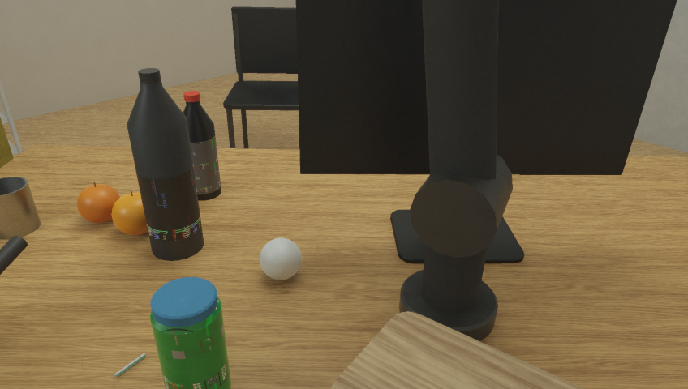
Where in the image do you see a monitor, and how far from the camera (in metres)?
(544,91), 0.800 metres

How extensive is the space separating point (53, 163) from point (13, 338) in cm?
59.7

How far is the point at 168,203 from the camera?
800 millimetres

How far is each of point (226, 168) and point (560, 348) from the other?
31.08 inches

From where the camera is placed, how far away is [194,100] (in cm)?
95.4

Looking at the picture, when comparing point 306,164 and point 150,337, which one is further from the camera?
point 306,164

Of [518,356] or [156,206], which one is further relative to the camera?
[156,206]

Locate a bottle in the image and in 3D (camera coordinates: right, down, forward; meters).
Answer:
(165,170), at (-0.274, -0.037, 0.773)

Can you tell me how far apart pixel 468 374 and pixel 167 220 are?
1.788 feet

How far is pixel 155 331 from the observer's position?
53.4cm

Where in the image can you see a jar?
(190, 335)

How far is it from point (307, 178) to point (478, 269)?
0.544 metres

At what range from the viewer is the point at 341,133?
82.3 centimetres

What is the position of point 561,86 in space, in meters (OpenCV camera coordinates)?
(0.342, -0.171, 0.796)

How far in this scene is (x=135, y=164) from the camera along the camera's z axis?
2.570 ft

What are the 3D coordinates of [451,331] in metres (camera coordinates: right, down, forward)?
(0.109, 0.138, 0.510)

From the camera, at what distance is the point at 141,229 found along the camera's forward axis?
89.2cm

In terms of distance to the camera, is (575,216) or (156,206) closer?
(156,206)

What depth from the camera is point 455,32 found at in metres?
0.532

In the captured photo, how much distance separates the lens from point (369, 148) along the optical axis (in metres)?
0.837
